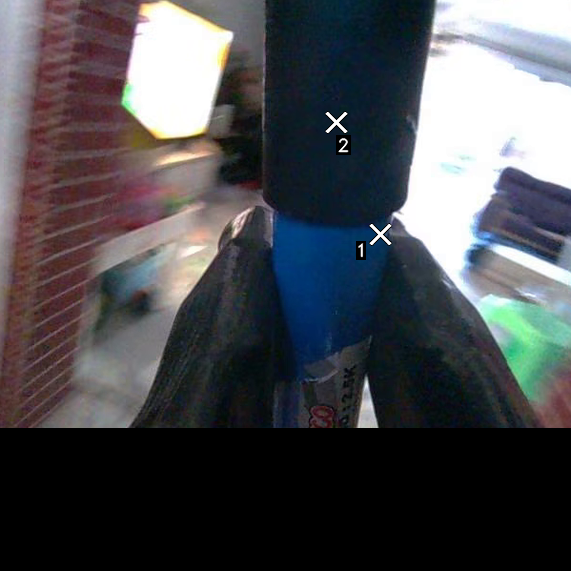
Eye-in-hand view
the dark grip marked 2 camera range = 6 centimeters.
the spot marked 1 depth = 7 centimeters.
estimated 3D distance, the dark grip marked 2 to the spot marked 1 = 2 centimeters.
